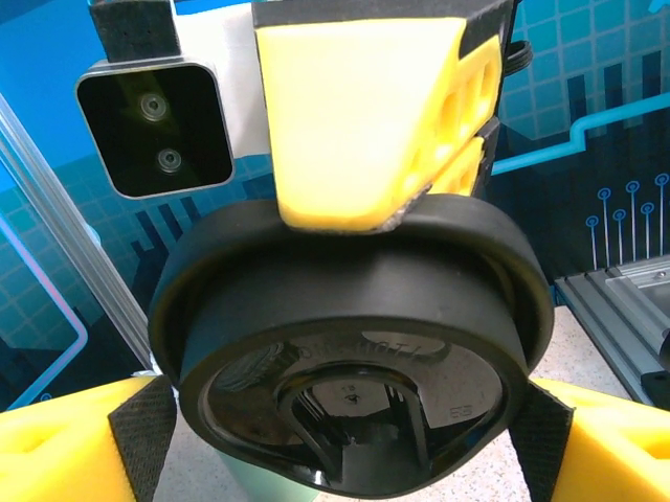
<question>What's the as-the-crow-flies distance from the black round plastic lid at (x=356, y=345) to the spot at (x=514, y=181), in millimetres?</question>
<answer>573 millimeters.</answer>
<question>Depth to the spot at (x=194, y=287), please. In millimetres, please.</question>
<answer>72 millimeters.</answer>
<question>Estimate the true distance between the spot at (x=299, y=137) and the spot at (x=249, y=228). In millimetres, please.</question>
<answer>16 millimeters.</answer>
<question>Distance of the spot at (x=41, y=154) from the lens, in millimetres?</question>
<answer>626 millimeters.</answer>
<question>Tell me the distance between the spot at (x=41, y=154) and the spot at (x=564, y=351). In millimetres, please.</question>
<answer>808 millimeters.</answer>
<question>Hey, which is nearer the camera, the spot at (x=514, y=181) or the black round plastic lid at (x=356, y=345)?</question>
<answer>The black round plastic lid at (x=356, y=345).</answer>
<question>For the log: distance between the spot at (x=200, y=295) and the spot at (x=194, y=287), in millimetres?</question>
<answer>2 millimeters.</answer>
<question>I need to know which is nearer the camera, the spot at (x=564, y=351) or the spot at (x=200, y=295).</question>
<answer>The spot at (x=200, y=295).</answer>
